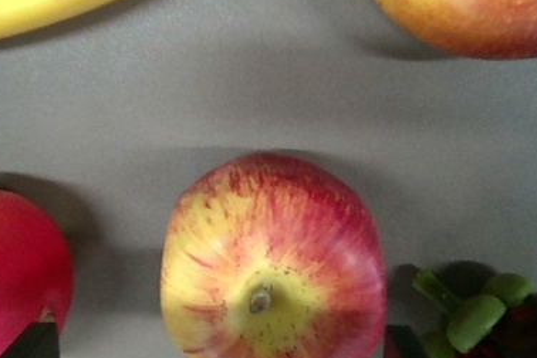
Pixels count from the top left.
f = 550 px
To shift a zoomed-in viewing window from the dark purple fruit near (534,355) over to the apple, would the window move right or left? left
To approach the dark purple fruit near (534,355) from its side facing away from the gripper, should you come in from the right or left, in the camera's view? right
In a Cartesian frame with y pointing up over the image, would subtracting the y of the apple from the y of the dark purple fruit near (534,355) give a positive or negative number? negative
